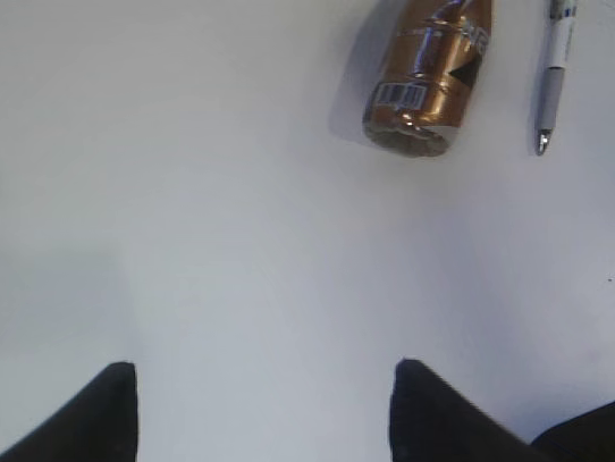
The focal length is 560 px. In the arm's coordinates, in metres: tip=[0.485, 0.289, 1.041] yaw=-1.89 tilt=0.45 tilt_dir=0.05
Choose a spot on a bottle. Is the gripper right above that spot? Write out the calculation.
Bottle: pixel (416, 107)
Going straight down, the gripper lands at: (323, 318)
Offset right in the image ≈ 0.054 m
Offset up in the image ≈ 0.125 m
Image right, in the arm's axes = (cos(yaw), sin(yaw)) = (cos(-1.89), sin(-1.89)) = (-0.314, -0.949)
Image up, in the arm's axes = (-sin(yaw), cos(yaw)) = (0.949, -0.314)
Move = offset right * image right + offset up * image up = 0.054 * (-0.314, -0.949) + 0.125 * (0.949, -0.314) = (0.102, -0.090) m
Target = tip + move = (0.485, 0.289) + (0.102, -0.090) = (0.587, 0.199) m
Length of the move = sqrt(0.102^2 + (-0.090)^2) = 0.136 m
Lined up (within 0.02 m)? 0.136 >= 0.02, so no
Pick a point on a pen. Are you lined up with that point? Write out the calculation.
Pen: pixel (558, 17)
Going straight down, the gripper lands at: (323, 318)
Offset right in the image ≈ 0.147 m
Offset up in the image ≈ 0.195 m
Image right, in the arm's axes = (cos(yaw), sin(yaw)) = (cos(-1.89), sin(-1.89)) = (-0.314, -0.949)
Image up, in the arm's axes = (-sin(yaw), cos(yaw)) = (0.949, -0.314)
Move = offset right * image right + offset up * image up = 0.147 * (-0.314, -0.949) + 0.195 * (0.949, -0.314) = (0.139, -0.201) m
Target = tip + move = (0.485, 0.289) + (0.139, -0.201) = (0.624, 0.088) m
Length of the move = sqrt(0.139^2 + (-0.201)^2) = 0.244 m
Lined up (within 0.02 m)? 0.244 >= 0.02, so no
